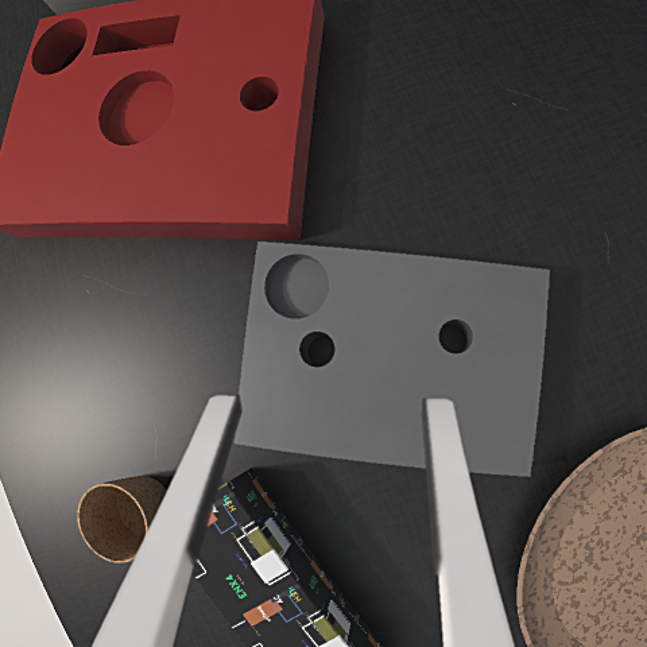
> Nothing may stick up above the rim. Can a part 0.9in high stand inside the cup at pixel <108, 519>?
yes
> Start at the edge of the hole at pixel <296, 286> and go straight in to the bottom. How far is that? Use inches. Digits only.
0.5
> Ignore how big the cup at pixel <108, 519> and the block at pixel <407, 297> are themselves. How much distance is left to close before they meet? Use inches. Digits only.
2.5
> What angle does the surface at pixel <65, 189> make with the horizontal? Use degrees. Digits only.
0
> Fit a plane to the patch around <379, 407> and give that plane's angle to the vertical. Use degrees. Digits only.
90
